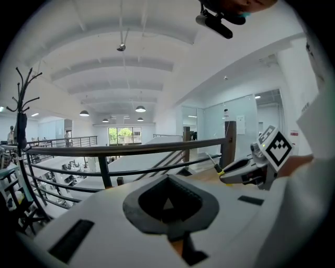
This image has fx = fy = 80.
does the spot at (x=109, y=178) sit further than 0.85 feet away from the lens Yes
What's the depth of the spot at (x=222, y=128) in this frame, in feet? Depth: 10.2 feet.
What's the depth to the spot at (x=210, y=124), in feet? Roughly 12.3 feet from the viewpoint.
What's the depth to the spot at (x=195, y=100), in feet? Approximately 12.4 feet.
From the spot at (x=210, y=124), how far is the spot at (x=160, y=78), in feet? It comes to 11.3 feet.
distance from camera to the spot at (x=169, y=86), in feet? Somewhere near 10.6 feet.
